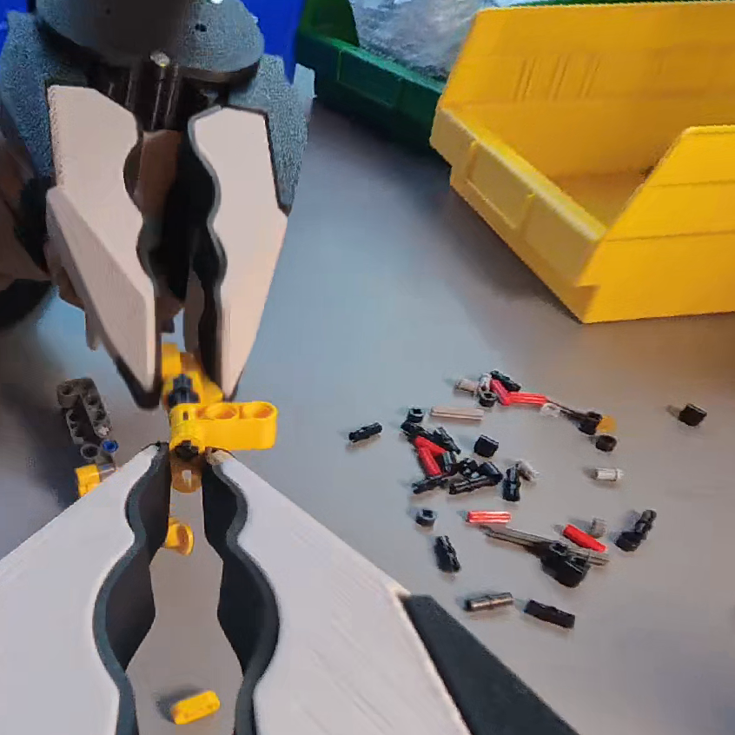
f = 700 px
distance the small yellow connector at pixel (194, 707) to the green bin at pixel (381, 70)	52.3 cm
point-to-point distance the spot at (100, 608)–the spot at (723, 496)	30.7 cm
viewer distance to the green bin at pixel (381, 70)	60.7 cm
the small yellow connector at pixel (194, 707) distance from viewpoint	19.2 cm
